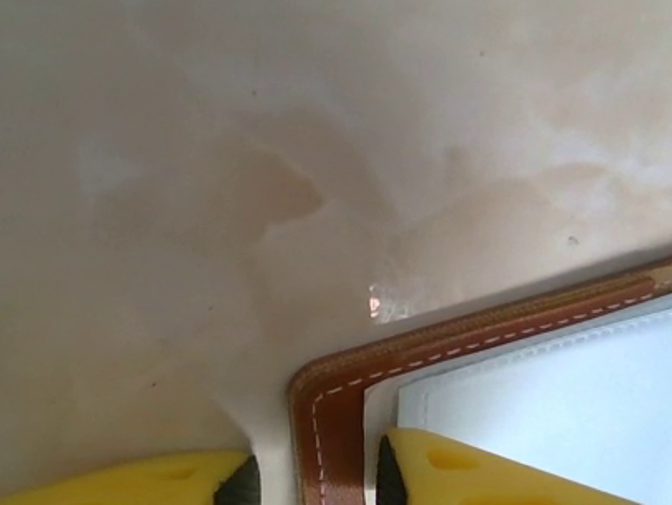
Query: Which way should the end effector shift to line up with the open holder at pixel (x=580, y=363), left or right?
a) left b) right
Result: b)
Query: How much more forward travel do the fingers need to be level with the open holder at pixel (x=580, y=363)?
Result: 12 mm
